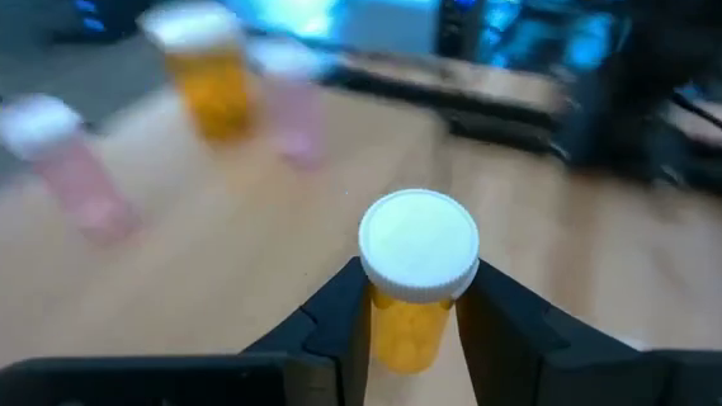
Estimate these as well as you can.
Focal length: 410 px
Q: Camera-wise, pixel x=369, y=321 or pixel x=542, y=227, which is closer?
A: Pixel x=369, y=321
Q: What's the depth of pixel x=28, y=111 in this frame? Roughly is fine.
A: 17 centimeters
Q: At what distance from the camera does pixel x=695, y=57 appear? Roughly is fine.
A: 34 centimeters
Q: depth of pixel x=461, y=94
Roughly is fine.
A: 53 centimeters
